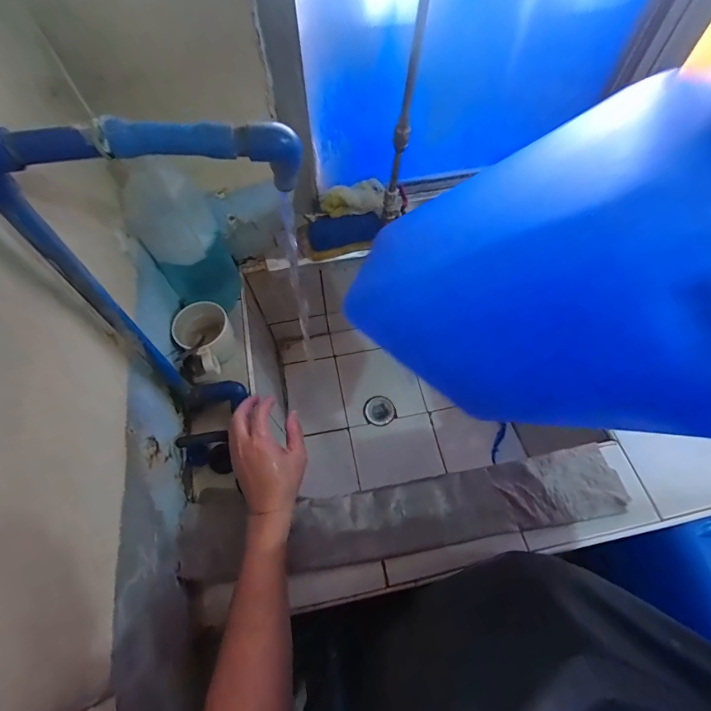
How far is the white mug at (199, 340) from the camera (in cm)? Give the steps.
Opposite edges: (201, 301), (201, 374)
Physical size ≈ 12.4 cm
Size in the image = 374 − 301 = 73 px
Focal length ≈ 380 px
Distance from the camera = focal length × physical size / size in the image = 380 × 12.4 / 73 = 64.5 cm
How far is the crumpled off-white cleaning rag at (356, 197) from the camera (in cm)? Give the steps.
Opposite edges: (319, 197), (385, 196)
Physical size ≈ 13.0 cm
Size in the image = √((385 − 319)² + (197 − 196)²) = 66 px
Distance from the camera = focal length × physical size / size in the image = 380 × 13.0 / 66 = 74.8 cm
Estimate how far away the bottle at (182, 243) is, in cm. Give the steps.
Opposite edges: (128, 161), (233, 308)
Physical size ≈ 29.7 cm
Size in the image = √((233 − 128)² + (308 − 161)²) = 181 px
Distance from the camera = focal length × physical size / size in the image = 380 × 29.7 / 181 = 62.4 cm
